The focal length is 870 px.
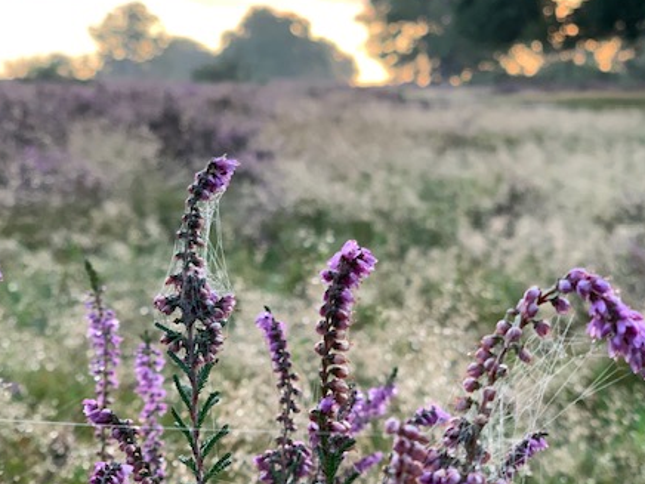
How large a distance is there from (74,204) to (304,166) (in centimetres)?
273

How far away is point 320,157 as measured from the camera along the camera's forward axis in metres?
12.1

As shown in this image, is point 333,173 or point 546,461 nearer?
point 546,461

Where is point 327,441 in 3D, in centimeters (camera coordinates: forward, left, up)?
(121, -1, -28)

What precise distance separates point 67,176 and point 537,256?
567cm

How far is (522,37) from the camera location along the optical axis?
37.4 meters

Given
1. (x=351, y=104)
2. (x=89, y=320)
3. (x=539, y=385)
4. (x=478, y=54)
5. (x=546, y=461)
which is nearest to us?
(x=539, y=385)

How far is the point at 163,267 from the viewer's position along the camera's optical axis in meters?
6.81

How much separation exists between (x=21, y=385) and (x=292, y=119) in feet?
42.5

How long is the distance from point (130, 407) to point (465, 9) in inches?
1478

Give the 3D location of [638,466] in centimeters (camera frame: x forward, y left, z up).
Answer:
(378, -139, -99)

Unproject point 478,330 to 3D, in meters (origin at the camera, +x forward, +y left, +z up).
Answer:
(5.39, -0.97, -0.55)

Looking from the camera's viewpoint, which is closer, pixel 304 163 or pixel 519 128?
pixel 304 163

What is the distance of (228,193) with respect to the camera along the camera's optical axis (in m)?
10.5

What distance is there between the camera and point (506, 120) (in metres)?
19.6

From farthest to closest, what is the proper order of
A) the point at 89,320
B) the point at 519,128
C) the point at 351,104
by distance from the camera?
the point at 351,104, the point at 519,128, the point at 89,320

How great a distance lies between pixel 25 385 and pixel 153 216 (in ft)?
14.7

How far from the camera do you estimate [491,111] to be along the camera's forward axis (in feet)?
74.0

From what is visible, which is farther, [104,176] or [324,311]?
[104,176]

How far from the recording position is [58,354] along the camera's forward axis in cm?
460

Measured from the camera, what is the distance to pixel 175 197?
32.3ft

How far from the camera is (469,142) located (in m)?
15.8

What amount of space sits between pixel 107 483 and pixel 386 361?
2.72 metres
